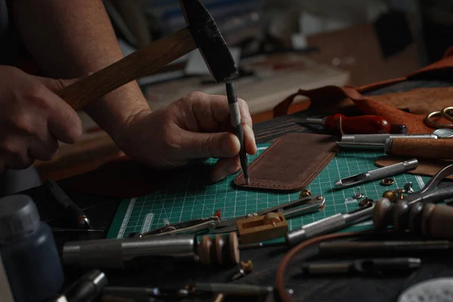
Tell me how far into the scene the green cutting mat sits, measured from the camera. No need to be exact. Write numbers in words. Twenty-nine inches
Tell me how long the brown leather wallet is, end to end. No need to be exact. Write numbers in words. Four inches
Report the depth value at the brown leather wallet. No need to be exact. Write numbers in words. Thirty-one inches
Say the depth of the wooden handle tool at [129, 69]. No need to be exact. Write numbers in words. Twenty-nine inches
Report the longest visible dimension of the green cutting mat. No need to be exact. Write numbers in words. Twelve inches
